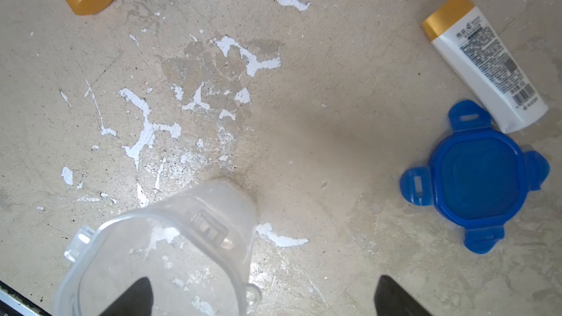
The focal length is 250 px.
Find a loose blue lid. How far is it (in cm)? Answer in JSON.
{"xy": [471, 176], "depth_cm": 22.4}
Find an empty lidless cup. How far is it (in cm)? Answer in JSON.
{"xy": [160, 275], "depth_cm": 24.5}
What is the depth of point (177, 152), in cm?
24.2
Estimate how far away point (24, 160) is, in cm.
25.0
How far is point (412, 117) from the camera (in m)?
0.232
